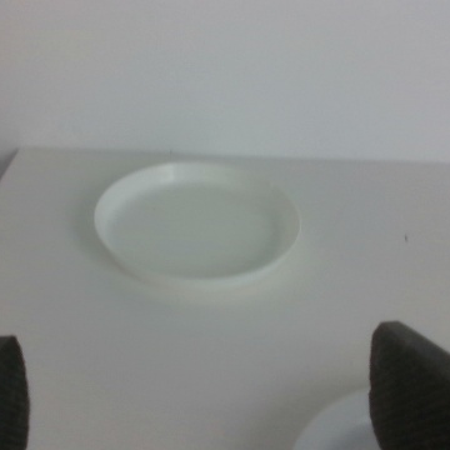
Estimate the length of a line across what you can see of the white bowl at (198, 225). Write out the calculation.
Real size ≈ 18.8 cm
Edge pixels: (94, 226), (299, 226)
Size in pixels = 299 - 94 = 205 px
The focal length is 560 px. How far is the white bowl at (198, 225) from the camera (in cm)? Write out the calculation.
Depth = focal length · real size / size in pixels = 560 · 18.8 / 205 = 51.4 cm
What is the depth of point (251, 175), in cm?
58.3
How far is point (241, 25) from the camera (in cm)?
57.1
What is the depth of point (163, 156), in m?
0.652
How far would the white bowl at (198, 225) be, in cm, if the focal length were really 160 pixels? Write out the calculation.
Depth = focal length · real size / size in pixels = 160 · 18.8 / 205 = 14.7 cm
